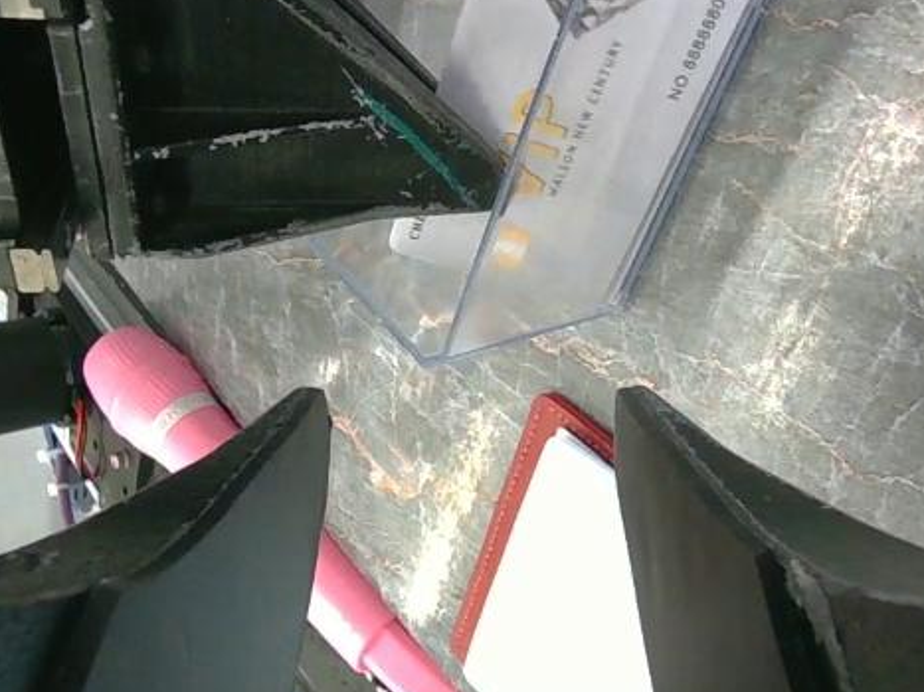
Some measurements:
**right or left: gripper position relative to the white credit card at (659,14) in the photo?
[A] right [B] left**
B

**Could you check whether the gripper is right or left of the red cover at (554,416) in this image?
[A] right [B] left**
B

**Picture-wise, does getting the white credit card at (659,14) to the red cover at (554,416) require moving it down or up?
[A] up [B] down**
B

